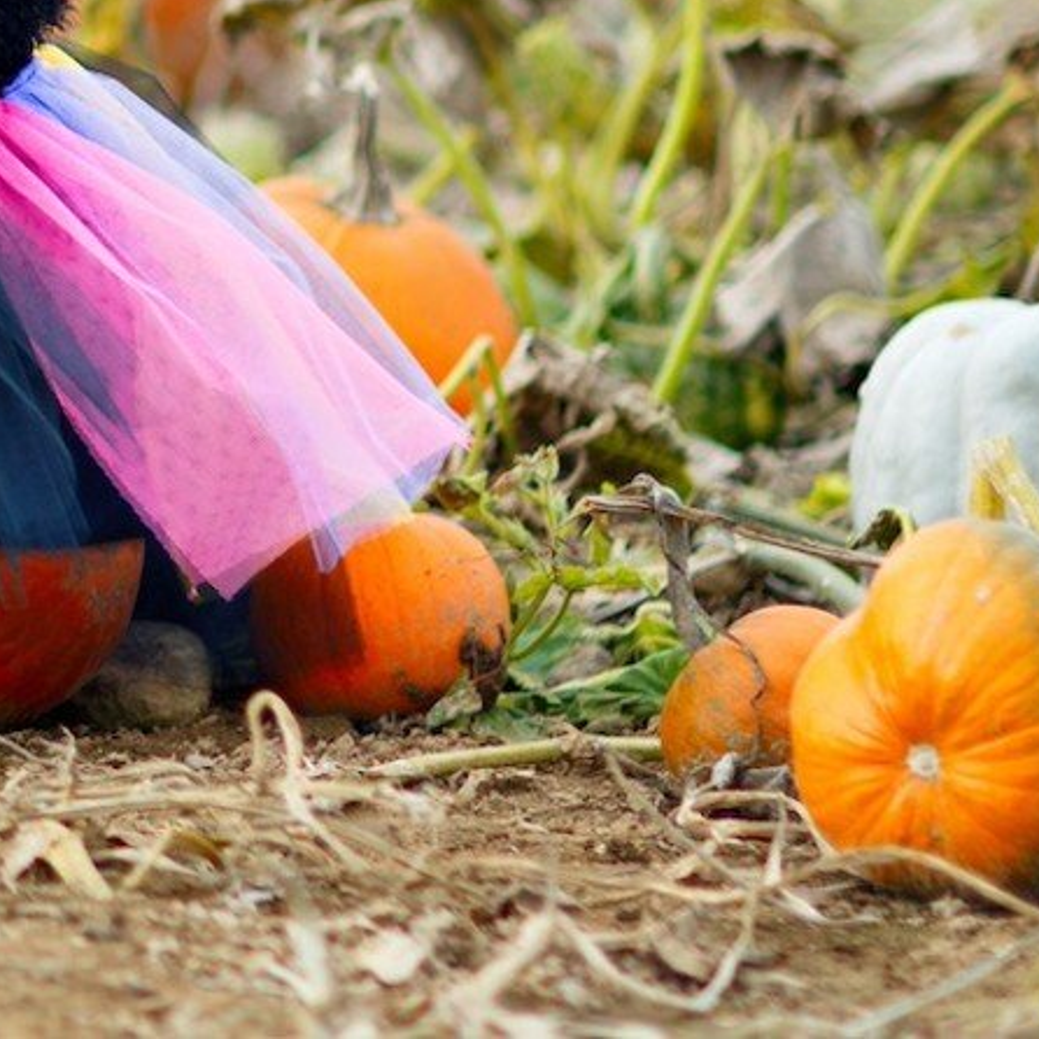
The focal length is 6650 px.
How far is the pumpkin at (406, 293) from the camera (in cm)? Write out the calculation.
Opposite edges: (271, 180), (473, 414)
Physical span ≈ 35.6 cm
Span in pixels = √((473 - 271)² + (414 - 180)²) = 309 px
Distance from the camera = focal length · physical span / span in pixels = 6650 · 35.6 / 309 = 766.1 cm
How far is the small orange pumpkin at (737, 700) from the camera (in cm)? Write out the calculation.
Opposite edges: (666, 766), (835, 615)
Physical span ≈ 19.9 cm
Span in pixels = √((835 - 666)² + (766 - 615)²) = 227 px
Distance from the camera = focal length · physical span / span in pixels = 6650 · 19.9 / 227 = 583.0 cm
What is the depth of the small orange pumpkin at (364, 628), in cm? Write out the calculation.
Opposite edges: (249, 615), (509, 615)
Physical span ≈ 24.4 cm
Span in pixels = 509 - 249 = 260 px
Distance from the camera = focal length · physical span / span in pixels = 6650 · 24.4 / 260 = 624.1 cm
